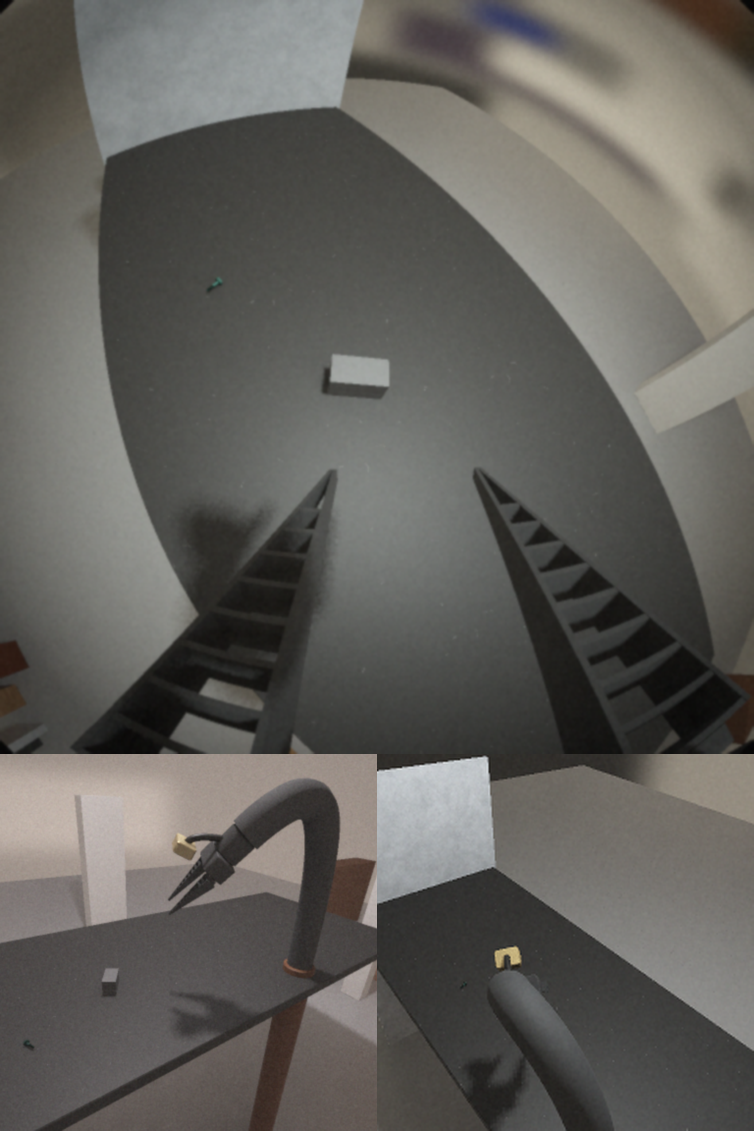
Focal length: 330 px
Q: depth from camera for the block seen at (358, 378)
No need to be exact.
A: 344 millimeters.
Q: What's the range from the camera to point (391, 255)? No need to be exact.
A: 490 millimeters.
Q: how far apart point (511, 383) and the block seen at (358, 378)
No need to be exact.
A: 231 millimeters.
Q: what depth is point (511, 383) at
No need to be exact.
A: 436 millimeters.
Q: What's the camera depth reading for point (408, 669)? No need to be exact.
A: 250 millimeters.
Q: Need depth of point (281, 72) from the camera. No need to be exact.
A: 574 millimeters.
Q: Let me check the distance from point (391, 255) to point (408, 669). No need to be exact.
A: 563 millimeters.
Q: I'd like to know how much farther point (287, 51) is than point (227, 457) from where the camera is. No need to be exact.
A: 211 millimeters.
